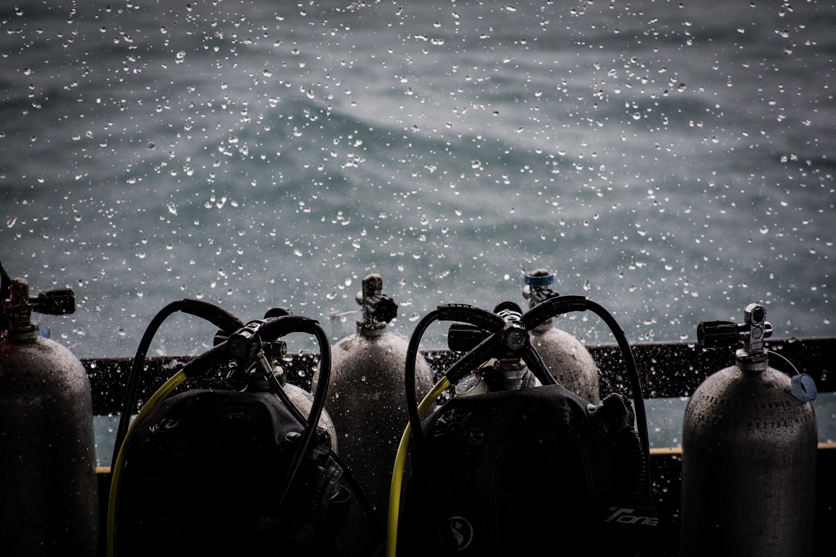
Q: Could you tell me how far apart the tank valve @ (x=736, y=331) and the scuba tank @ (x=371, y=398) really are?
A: 0.57 m.
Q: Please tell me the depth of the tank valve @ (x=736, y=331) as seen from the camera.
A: 1.34 m.
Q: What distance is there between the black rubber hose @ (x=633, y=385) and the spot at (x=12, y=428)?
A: 0.94 m.
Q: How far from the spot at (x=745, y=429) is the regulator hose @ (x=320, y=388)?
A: 0.66 m.
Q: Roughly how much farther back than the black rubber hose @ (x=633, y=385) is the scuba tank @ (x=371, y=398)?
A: 0.28 m.
